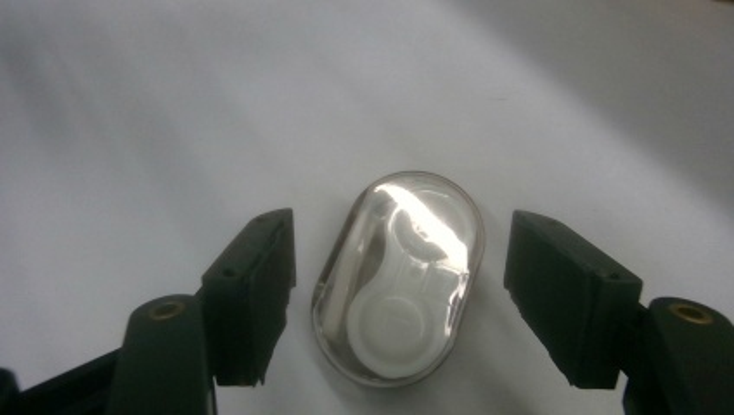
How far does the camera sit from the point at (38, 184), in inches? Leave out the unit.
5.7
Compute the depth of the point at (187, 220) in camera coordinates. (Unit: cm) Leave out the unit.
13.4
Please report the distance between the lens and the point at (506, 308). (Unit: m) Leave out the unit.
0.115
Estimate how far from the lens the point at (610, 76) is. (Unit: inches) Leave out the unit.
5.7
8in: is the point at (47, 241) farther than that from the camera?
No.
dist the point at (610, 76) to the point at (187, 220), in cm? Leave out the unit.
16.9
